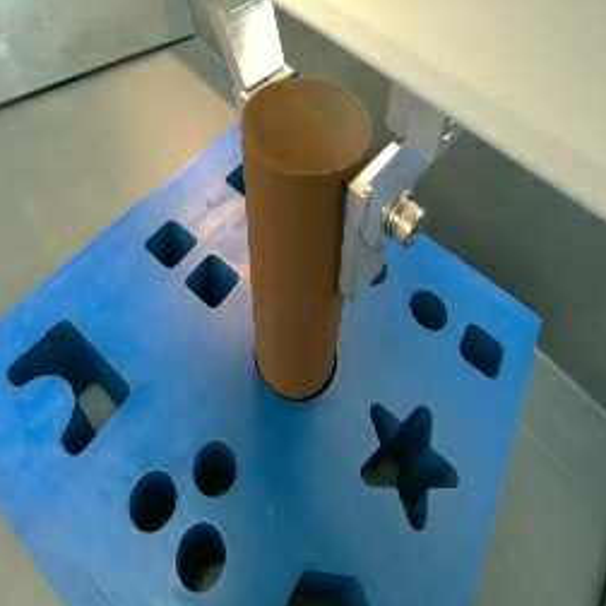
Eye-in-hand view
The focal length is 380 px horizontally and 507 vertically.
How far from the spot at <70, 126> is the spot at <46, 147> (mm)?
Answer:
28
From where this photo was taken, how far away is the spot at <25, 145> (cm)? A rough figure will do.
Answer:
31
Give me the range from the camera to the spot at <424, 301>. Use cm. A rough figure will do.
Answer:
23
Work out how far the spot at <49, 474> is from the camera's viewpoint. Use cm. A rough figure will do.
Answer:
15
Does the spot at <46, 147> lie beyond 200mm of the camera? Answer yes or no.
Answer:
yes
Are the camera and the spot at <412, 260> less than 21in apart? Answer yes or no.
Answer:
yes
